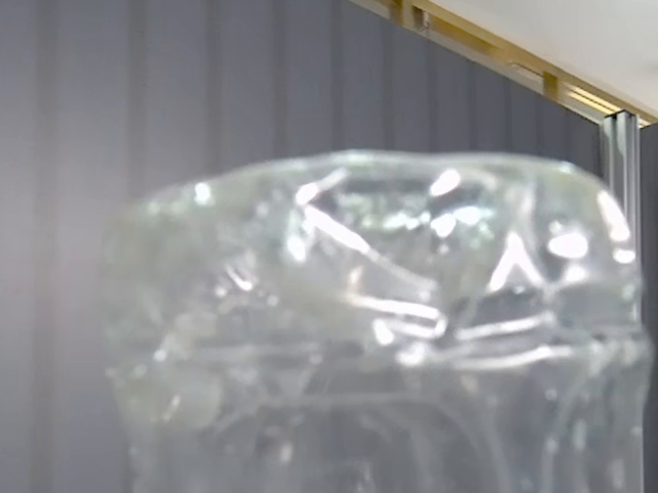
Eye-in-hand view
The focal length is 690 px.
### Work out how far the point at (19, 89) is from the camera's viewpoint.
19 inches

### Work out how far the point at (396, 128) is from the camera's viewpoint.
26 inches

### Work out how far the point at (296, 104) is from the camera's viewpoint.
24 inches

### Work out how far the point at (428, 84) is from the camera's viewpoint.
27 inches

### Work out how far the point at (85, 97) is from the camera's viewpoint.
20 inches

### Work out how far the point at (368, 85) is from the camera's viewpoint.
26 inches

